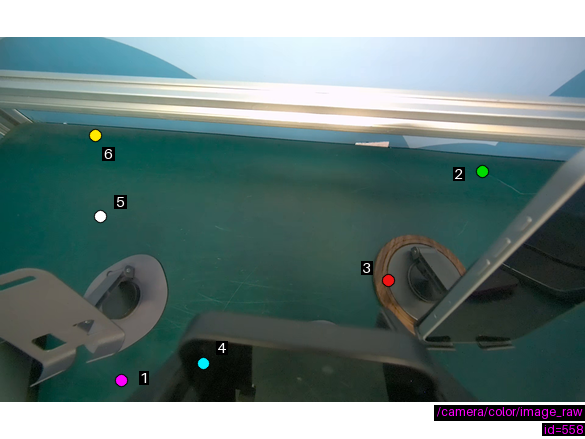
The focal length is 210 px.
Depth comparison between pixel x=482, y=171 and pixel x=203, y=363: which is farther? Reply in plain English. It would be pixel x=482, y=171.
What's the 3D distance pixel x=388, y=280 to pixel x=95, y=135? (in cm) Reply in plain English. 45.6 cm
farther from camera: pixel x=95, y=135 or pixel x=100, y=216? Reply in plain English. Pixel x=95, y=135 is the farther one.
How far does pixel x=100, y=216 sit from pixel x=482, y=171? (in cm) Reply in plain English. Around 49.1 cm, point to point.
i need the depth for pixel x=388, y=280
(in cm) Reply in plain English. Its depth is about 20.2 cm.
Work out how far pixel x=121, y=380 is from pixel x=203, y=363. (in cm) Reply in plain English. My estimate is 19.6 cm.
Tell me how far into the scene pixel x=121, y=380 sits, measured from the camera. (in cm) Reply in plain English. That's 17.9 cm.
